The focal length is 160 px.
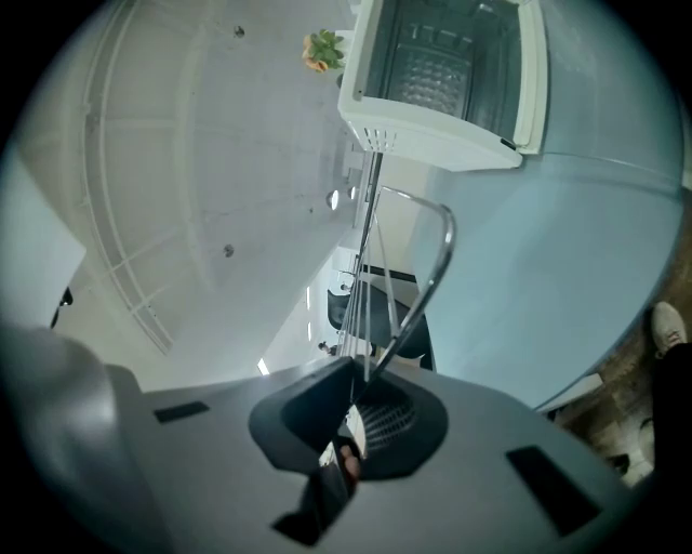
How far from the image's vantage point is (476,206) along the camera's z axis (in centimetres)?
27.8

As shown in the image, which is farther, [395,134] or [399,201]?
[399,201]

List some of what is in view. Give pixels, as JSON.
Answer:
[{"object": "open oven", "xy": [443, 77]}]

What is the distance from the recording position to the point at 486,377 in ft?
0.547

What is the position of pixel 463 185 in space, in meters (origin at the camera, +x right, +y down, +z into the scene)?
(0.277, -0.226, 0.335)

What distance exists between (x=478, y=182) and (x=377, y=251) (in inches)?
24.78

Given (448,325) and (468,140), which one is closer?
(468,140)

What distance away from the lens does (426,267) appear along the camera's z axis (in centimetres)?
52.6

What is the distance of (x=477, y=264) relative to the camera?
25.8 cm

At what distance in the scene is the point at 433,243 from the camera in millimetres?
502

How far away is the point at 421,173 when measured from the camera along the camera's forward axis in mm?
637

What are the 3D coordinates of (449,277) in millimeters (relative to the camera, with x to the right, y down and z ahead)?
(229, 6, 357)

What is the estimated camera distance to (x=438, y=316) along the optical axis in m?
0.366

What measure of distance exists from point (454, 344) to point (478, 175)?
357 millimetres

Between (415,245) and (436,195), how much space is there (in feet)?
0.778

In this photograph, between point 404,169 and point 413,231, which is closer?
point 404,169

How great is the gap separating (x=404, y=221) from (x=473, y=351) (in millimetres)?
681

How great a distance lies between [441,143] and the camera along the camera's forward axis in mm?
177
